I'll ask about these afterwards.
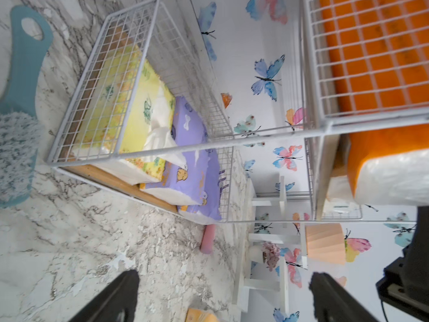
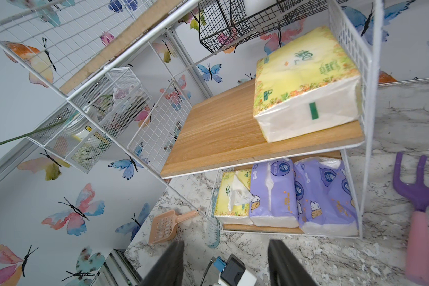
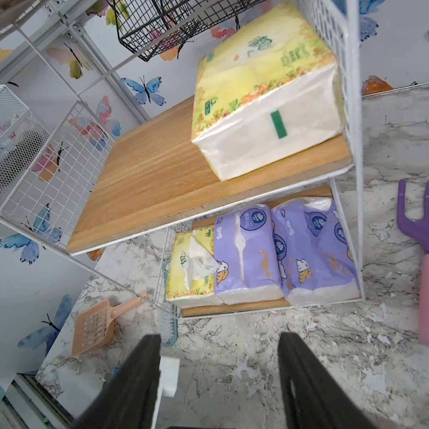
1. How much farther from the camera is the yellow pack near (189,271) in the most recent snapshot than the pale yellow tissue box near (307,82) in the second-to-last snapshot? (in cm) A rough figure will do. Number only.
23
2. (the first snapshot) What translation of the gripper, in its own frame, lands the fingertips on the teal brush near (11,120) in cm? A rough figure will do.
17 to the left, 4 up, 10 forward
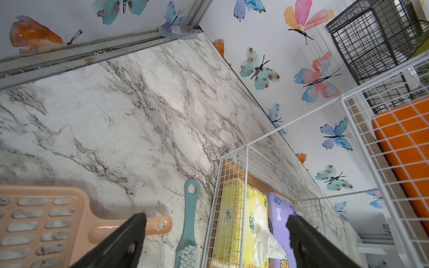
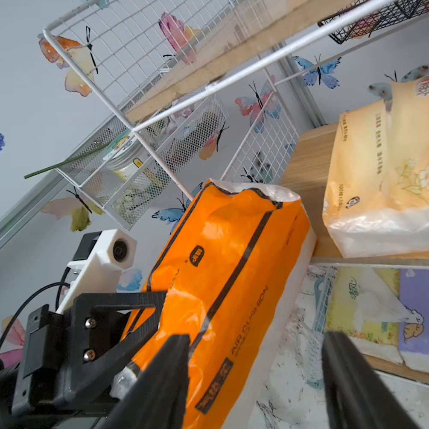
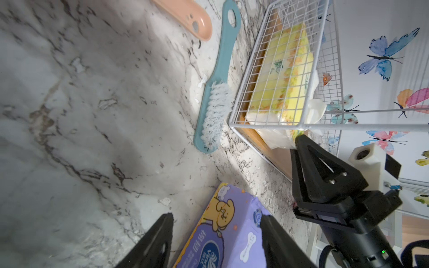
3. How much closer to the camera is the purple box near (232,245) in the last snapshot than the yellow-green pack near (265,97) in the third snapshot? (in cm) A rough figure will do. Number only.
2
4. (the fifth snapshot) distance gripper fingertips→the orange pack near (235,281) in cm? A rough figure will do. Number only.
7
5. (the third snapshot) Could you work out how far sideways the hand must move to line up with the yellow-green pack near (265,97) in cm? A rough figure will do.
3 to the right
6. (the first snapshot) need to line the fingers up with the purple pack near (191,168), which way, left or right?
left
